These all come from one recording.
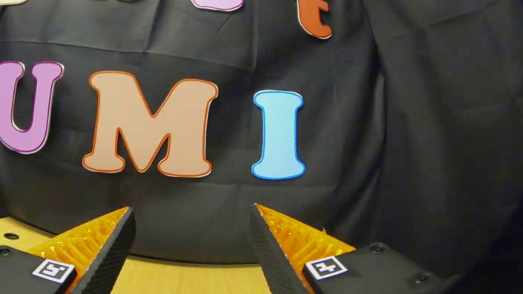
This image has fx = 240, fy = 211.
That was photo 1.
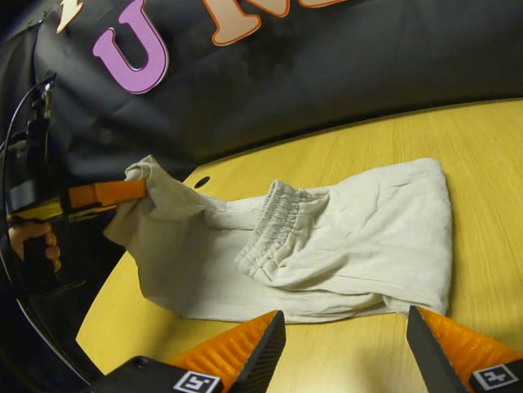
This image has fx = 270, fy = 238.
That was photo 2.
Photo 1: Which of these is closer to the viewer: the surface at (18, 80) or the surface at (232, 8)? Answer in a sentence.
Between the surface at (18, 80) and the surface at (232, 8), the one that comes first in depth is the surface at (18, 80).

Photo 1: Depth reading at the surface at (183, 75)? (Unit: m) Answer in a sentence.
The camera is separated from the surface at (183, 75) by 0.607 m.

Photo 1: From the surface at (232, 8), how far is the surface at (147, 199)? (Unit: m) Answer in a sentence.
The segment joining the surface at (232, 8) and the surface at (147, 199) has a length of 0.742 m.

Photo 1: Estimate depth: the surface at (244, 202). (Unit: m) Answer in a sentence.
The camera sees the surface at (244, 202) at a depth of 0.679 m.

